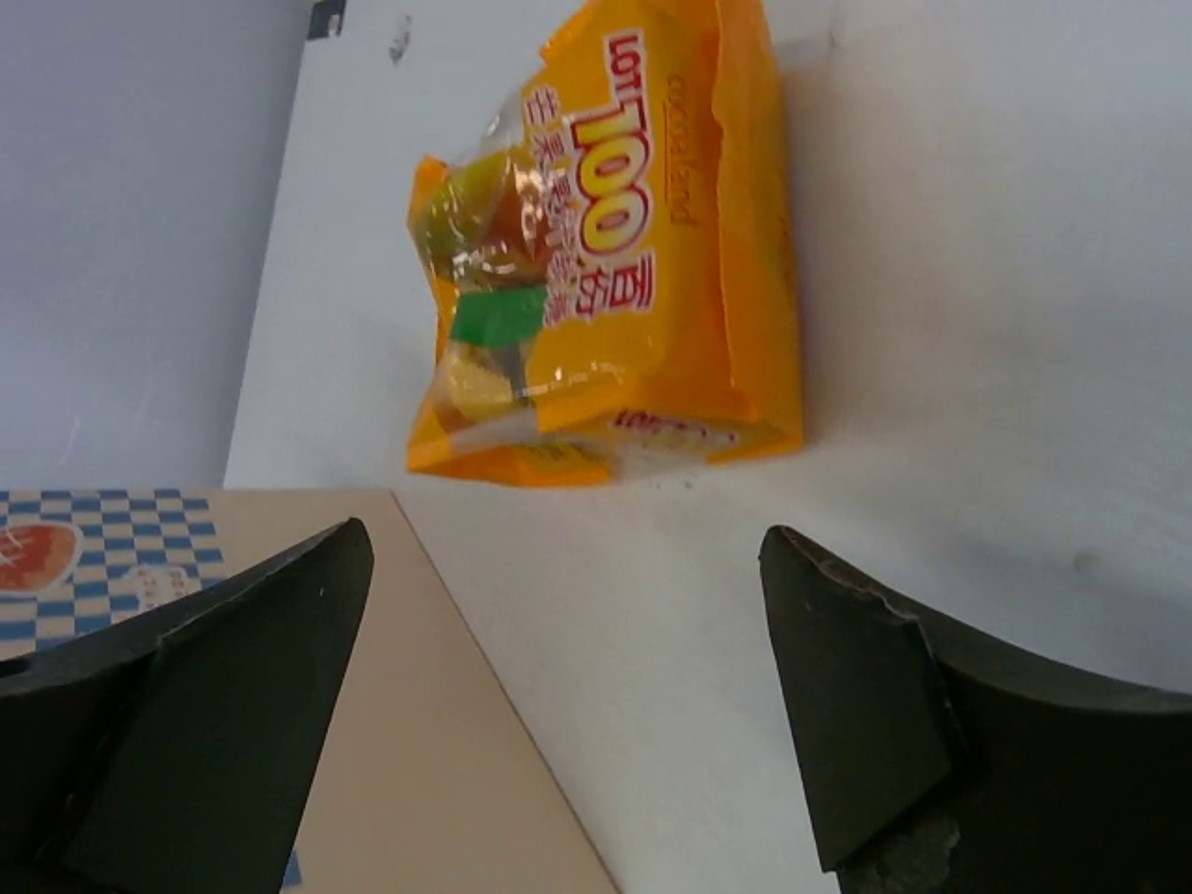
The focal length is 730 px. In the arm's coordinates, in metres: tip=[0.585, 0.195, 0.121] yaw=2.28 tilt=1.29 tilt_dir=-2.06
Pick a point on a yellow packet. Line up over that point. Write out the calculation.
Yellow packet: pixel (606, 256)
Spot straight below the gripper: (834, 565)
Gap right in the image ≈ -0.012 m
Gap up in the image ≈ 0.076 m
Image right, in the arm's axes = (cos(yaw), sin(yaw)) = (cos(2.28), sin(2.28)) = (-0.651, 0.759)
Image up, in the arm's axes = (-sin(yaw), cos(yaw)) = (-0.759, -0.651)
Move = gap right × image right + gap up × image up = -0.012 × (-0.651, 0.759) + 0.076 × (-0.759, -0.651) = (-0.050, -0.059) m
Target = tip + move = (0.585, 0.195) + (-0.050, -0.059) = (0.535, 0.136) m
Distance to move = √((-0.050)² + (-0.059)²) = 0.077 m
Lined up before the move (within 0.02 m)? 0.077 ≥ 0.02, so no
